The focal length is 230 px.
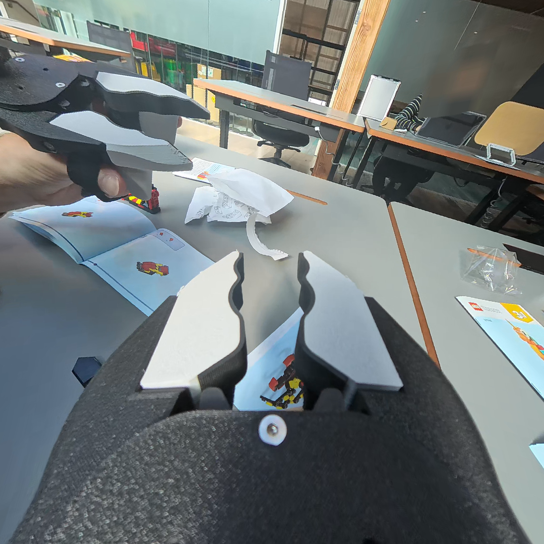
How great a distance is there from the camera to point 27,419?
0.498ft

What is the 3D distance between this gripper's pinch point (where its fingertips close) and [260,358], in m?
0.118

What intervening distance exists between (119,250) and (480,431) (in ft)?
1.363

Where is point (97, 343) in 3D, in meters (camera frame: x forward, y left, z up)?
(0.197, 0.151, -0.062)

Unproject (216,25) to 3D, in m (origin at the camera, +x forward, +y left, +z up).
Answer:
(3.073, 0.742, 3.314)

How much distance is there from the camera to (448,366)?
0.254 metres

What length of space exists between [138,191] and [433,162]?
1.887 m

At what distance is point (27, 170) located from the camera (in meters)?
0.183

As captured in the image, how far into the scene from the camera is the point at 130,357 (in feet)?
0.223

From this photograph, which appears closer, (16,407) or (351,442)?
(351,442)

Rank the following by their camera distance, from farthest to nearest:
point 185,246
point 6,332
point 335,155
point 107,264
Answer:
point 335,155
point 185,246
point 107,264
point 6,332

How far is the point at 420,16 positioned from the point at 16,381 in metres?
4.209

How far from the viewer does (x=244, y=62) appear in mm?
3299

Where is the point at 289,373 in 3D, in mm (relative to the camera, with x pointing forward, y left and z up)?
(212, -16, -94)

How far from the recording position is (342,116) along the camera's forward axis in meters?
1.758

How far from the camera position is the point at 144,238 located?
0.295 m

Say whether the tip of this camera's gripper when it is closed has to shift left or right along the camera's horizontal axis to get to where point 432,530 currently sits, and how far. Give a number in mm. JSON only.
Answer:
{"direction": "right", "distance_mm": 27}

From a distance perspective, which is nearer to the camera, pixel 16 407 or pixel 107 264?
pixel 16 407

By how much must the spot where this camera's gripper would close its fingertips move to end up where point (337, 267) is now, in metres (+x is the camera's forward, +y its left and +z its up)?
(0.207, -0.101, -0.004)

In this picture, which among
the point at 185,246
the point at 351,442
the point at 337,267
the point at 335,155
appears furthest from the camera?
the point at 335,155

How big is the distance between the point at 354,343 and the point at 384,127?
2061 mm

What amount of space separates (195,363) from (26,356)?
8.19 inches

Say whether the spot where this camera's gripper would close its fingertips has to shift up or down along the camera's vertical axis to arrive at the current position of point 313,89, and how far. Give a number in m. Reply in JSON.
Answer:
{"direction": "up", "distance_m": 2.844}

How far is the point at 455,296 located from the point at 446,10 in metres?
3.918

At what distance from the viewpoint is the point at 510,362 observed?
10.87 inches

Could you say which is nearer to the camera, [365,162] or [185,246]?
[185,246]

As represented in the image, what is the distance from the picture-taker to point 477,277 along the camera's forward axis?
391 mm
